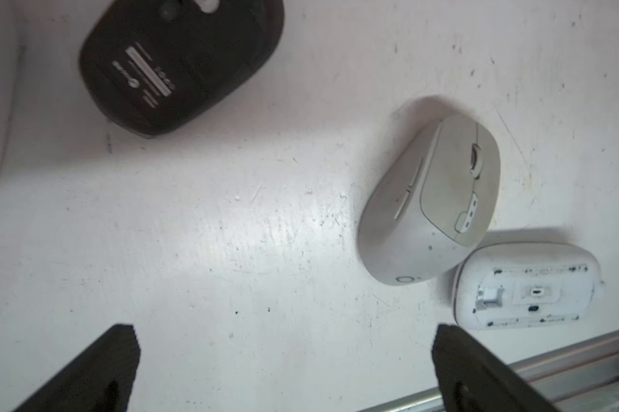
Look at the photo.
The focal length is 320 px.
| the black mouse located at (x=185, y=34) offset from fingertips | left 4.2 cm, up 7.3 cm and forward 8.3 cm |
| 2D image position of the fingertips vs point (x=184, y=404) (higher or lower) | higher |
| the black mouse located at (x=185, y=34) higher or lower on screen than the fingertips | higher |
